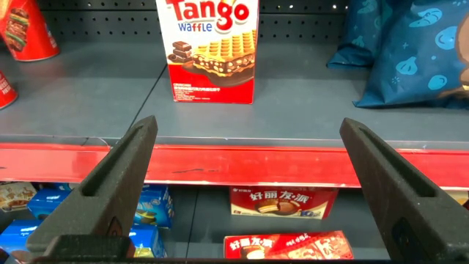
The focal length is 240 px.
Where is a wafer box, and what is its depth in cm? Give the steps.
Pixel: (321, 245)
Edge pixels: (224, 245), (349, 245)
Size in the image = 349 − 224 = 125 px
Actual size ≈ 25.8 cm
Depth = focal length × actual size / size in the image = 240 × 25.8 / 125 = 49.5 cm
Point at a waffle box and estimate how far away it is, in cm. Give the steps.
Pixel: (220, 33)
Edge pixels: (165, 51), (255, 51)
Size in the image = 255 − 165 = 90 px
Actual size ≈ 10.6 cm
Depth = focal length × actual size / size in the image = 240 × 10.6 / 90 = 28.3 cm
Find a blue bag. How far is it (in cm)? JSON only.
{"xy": [419, 76], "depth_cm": 26.3}
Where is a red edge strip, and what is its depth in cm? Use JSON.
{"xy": [214, 165], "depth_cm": 26.6}
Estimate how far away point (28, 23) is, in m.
0.402
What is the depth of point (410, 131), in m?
0.261
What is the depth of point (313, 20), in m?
0.482
